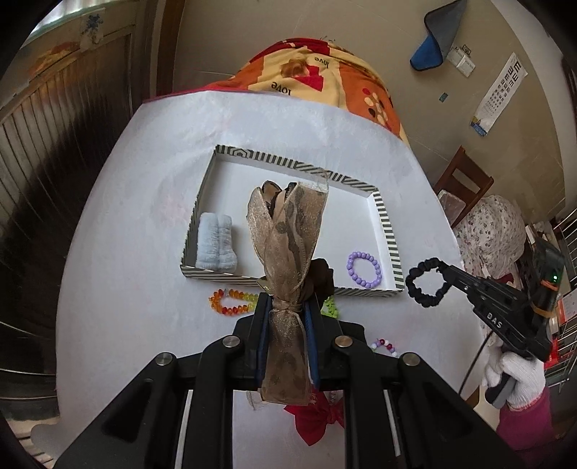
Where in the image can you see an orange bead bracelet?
(231, 301)

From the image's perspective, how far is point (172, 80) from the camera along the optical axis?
558 mm

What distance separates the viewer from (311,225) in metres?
0.102

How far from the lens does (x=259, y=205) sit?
10.8 centimetres

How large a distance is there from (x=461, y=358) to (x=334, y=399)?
35.4 cm

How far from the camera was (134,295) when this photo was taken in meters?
0.219

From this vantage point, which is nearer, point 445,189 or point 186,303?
point 186,303

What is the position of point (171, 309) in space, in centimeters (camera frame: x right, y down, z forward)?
(-14.0, 8.1, 22.9)

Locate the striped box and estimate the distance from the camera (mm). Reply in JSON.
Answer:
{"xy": [384, 219], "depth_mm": 396}

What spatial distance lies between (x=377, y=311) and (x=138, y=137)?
0.532 m

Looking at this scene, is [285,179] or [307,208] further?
[285,179]

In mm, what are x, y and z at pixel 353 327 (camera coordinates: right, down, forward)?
(84, 111, 265)

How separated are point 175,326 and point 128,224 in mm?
159

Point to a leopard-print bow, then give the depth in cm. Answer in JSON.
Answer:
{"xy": [289, 230], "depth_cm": 10.1}

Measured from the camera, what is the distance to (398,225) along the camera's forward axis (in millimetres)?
450

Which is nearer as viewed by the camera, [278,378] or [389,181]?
[278,378]

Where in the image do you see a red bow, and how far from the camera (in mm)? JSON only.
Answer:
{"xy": [314, 419], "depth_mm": 195}

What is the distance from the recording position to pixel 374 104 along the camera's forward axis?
1.759 ft

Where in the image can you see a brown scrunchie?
[321, 276]

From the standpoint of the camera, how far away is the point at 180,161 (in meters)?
0.334

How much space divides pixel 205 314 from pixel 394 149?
59.9 cm

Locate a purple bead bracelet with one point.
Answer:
(364, 264)

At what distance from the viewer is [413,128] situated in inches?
30.52
